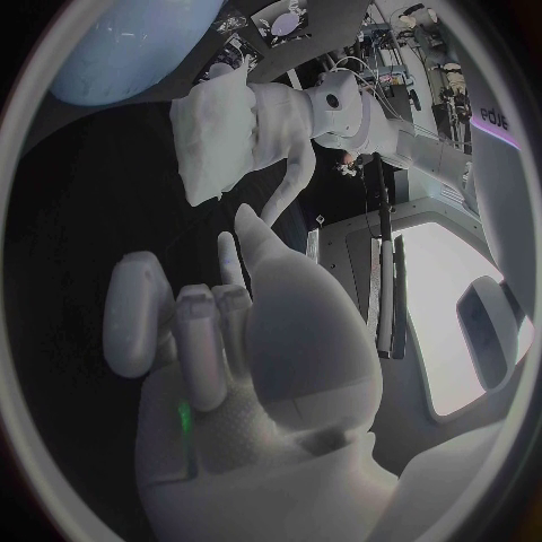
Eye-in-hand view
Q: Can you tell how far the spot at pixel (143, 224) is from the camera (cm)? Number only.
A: 49.2
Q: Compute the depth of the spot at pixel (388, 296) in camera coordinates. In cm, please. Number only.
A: 43.0
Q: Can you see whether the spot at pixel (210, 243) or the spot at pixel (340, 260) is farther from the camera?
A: spot at pixel (340, 260)
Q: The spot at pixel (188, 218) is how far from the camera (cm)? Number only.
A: 70.7
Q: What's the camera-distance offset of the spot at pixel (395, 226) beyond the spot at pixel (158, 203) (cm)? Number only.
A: 135.5
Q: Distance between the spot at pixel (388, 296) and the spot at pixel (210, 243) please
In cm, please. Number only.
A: 88.5
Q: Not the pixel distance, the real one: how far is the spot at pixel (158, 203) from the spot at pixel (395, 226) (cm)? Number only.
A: 292.9
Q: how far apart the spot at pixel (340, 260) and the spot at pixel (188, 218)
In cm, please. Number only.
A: 226.7
